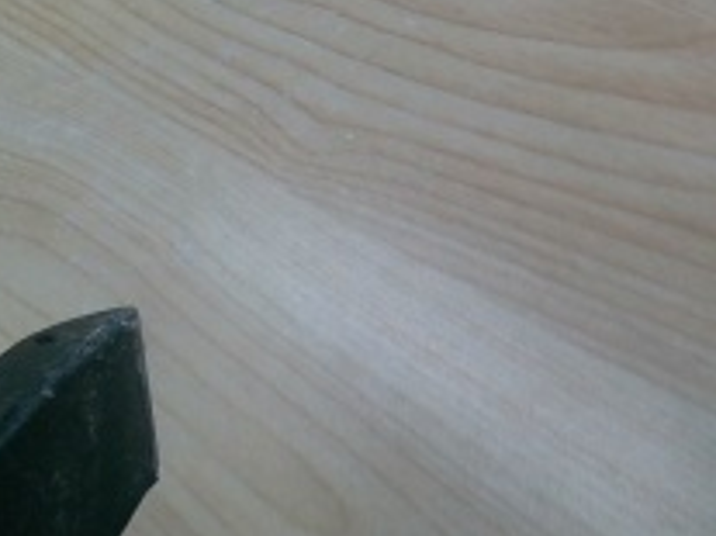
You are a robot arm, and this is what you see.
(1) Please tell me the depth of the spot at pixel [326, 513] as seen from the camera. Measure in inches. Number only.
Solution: 4.7
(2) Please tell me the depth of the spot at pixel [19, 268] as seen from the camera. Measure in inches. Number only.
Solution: 6.4
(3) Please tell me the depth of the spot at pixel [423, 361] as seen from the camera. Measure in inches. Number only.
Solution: 5.2
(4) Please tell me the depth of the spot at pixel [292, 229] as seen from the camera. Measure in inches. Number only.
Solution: 6.0
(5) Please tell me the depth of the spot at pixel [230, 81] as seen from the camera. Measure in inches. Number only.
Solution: 7.1
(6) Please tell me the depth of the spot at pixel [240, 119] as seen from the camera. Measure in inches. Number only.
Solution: 6.8
